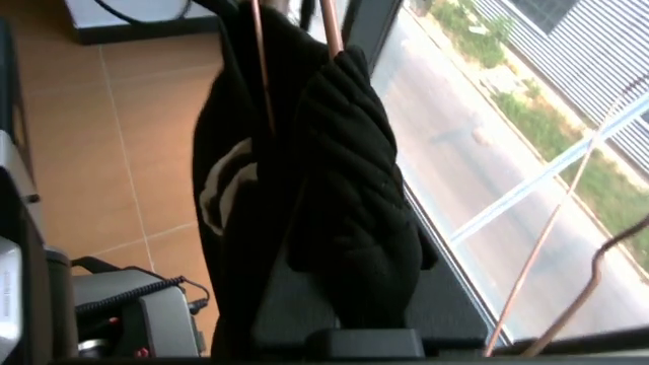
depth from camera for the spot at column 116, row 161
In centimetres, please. The depth of the spot at column 116, row 161 is 119.2 centimetres.
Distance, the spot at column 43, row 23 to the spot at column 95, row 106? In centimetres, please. A straight line from the spot at column 43, row 23 to the spot at column 95, row 106 would be 55.2 centimetres long.
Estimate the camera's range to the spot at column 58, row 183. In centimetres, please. The spot at column 58, row 183 is at a depth of 111.7 centimetres.
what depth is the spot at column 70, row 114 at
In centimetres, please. The spot at column 70, row 114 appears at a camera distance of 126.1 centimetres.
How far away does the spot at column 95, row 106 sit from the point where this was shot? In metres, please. The z-distance from the camera to the spot at column 95, row 106 is 1.298 metres.
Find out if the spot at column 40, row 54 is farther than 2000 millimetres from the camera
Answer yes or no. no
